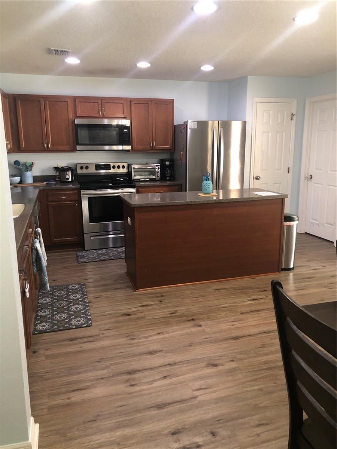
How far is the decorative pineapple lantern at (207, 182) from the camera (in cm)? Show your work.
Endpoints: (207, 172), (207, 194)
True size ≈ 24.4 cm
Size in pixels = 194 - 172 = 22 px
Focal length ≈ 360 px
Depth = focal length * true size / size in pixels = 360 * 24.4 / 22 = 399.3 cm
